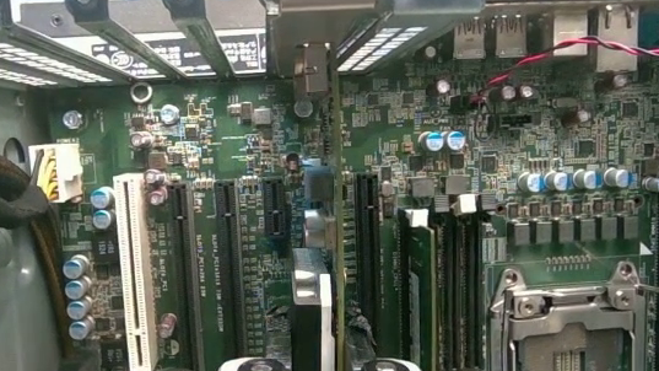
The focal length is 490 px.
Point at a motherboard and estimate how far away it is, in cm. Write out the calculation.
Location: (490, 242)
Edge pixels: (64, 245), (657, 241)
Size in pixels = sqrt((657 - 64)^2 + (245 - 241)^2) = 593 px
True size ≈ 27.4 cm
Depth = focal length * true size / size in pixels = 490 * 27.4 / 593 = 22.6 cm
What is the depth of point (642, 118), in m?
0.221
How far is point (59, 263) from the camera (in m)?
0.211
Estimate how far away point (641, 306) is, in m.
0.227
